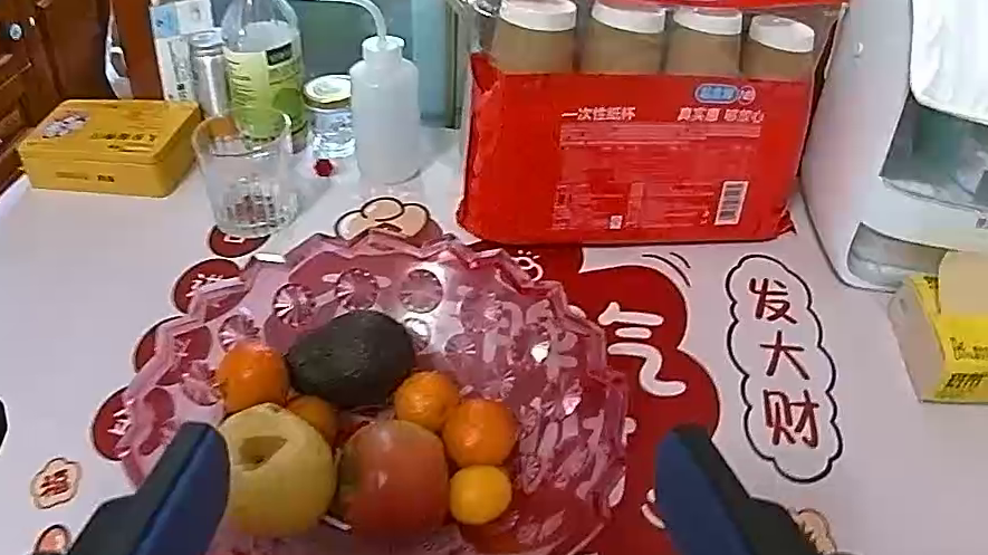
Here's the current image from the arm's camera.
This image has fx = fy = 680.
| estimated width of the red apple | 5.6 centimeters |
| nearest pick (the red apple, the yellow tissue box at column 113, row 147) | The red apple |
